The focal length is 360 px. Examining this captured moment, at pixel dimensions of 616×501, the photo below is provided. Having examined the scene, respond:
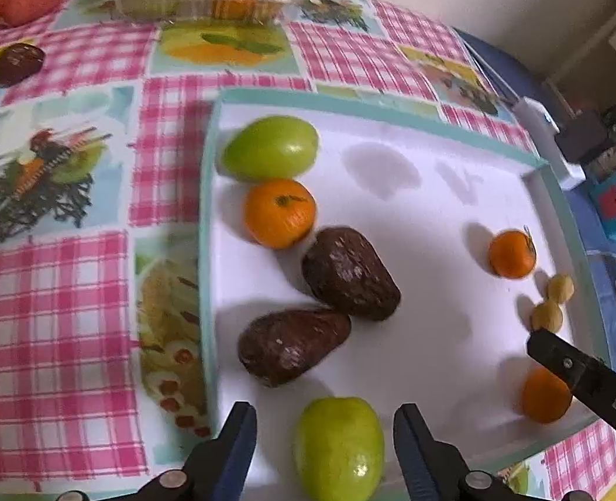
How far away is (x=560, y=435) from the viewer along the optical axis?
169 mm

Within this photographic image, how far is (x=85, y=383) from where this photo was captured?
13.5 centimetres

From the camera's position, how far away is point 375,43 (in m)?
0.335

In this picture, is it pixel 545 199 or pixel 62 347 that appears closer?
pixel 62 347

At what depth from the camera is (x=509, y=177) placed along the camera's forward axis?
28.6cm

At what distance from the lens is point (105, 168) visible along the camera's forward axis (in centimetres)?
18.6

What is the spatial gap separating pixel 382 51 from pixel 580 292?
0.294m

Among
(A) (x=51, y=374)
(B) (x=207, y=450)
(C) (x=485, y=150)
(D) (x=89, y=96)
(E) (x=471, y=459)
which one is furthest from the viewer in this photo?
(C) (x=485, y=150)

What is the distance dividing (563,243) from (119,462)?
13.89 inches

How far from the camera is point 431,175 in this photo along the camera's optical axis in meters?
0.249

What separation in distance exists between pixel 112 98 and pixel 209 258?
0.503ft

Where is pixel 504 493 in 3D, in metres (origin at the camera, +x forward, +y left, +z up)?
(0.058, -0.045, -0.052)

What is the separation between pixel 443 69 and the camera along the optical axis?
34.9 cm

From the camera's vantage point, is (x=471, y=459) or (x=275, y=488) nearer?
(x=275, y=488)

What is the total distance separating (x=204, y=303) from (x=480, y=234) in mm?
197

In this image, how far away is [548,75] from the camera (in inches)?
20.14

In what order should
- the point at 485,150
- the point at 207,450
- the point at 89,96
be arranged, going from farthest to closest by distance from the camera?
the point at 485,150 > the point at 89,96 > the point at 207,450

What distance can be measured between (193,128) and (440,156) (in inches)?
7.15

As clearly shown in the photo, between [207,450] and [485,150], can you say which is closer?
[207,450]

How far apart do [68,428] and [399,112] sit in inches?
10.52

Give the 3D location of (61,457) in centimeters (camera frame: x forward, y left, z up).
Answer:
(11.4, 11.5, -8.7)

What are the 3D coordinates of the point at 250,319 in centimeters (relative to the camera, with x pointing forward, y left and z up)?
(16.8, 2.8, -3.3)

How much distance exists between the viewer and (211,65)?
23.8cm
